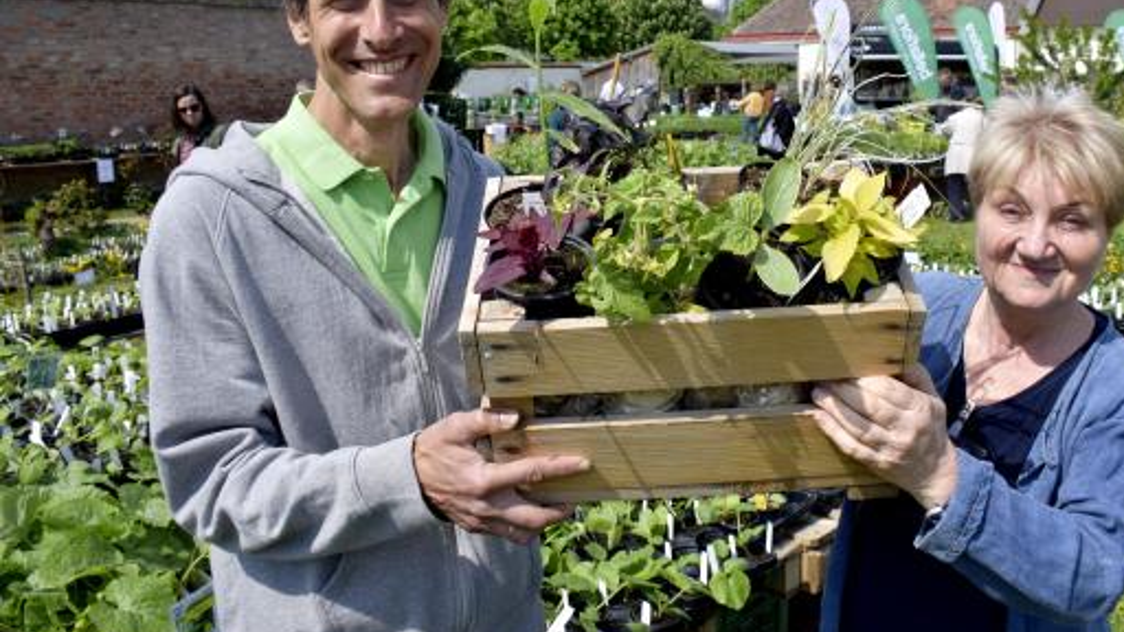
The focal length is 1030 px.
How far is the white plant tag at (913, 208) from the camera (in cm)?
147.5
